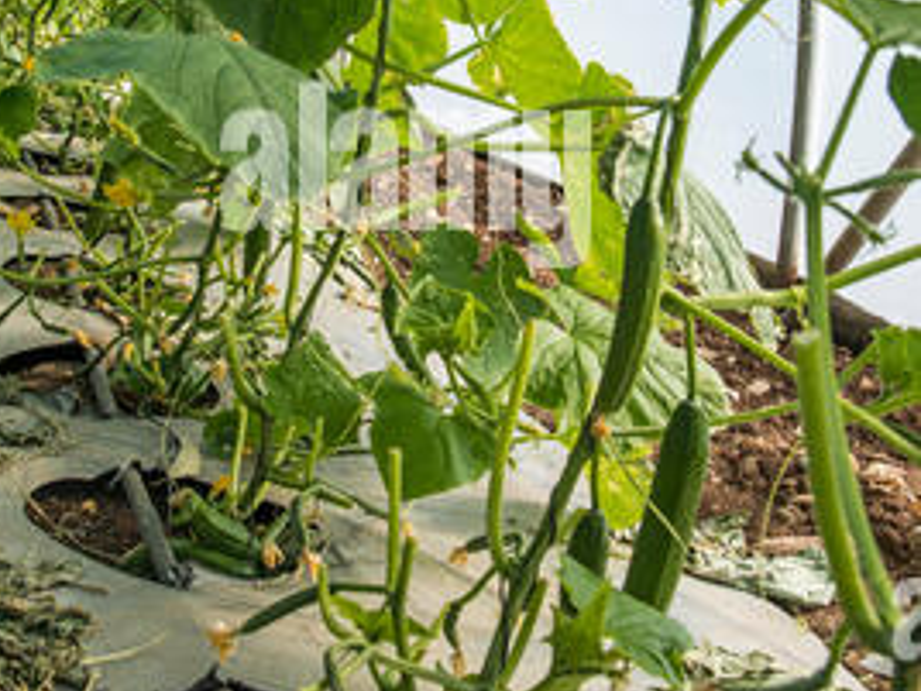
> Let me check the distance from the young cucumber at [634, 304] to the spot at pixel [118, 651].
about 0.544 metres
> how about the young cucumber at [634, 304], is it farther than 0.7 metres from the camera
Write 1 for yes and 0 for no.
1
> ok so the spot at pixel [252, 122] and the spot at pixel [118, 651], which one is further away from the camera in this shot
the spot at pixel [118, 651]
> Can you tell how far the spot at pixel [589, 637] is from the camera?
about 0.955 metres
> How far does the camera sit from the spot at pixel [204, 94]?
about 0.896 metres
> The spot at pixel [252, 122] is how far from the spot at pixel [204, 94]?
about 0.026 metres
